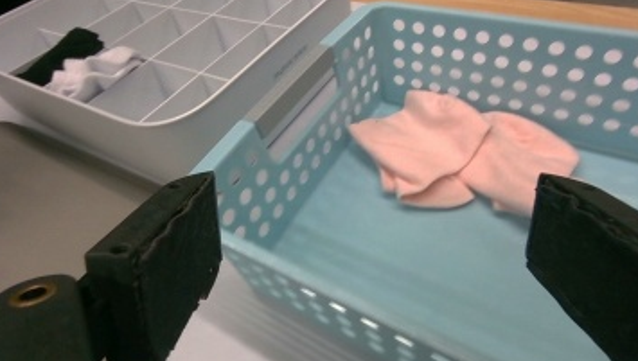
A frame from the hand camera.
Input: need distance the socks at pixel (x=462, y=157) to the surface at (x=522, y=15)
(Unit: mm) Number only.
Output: 272
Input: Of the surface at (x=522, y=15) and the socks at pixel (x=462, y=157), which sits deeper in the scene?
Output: surface at (x=522, y=15)
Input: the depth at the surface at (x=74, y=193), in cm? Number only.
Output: 31.7
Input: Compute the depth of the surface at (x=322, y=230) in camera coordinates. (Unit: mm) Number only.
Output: 252
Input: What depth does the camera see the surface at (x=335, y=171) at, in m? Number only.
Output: 0.284
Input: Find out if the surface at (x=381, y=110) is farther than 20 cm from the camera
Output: yes
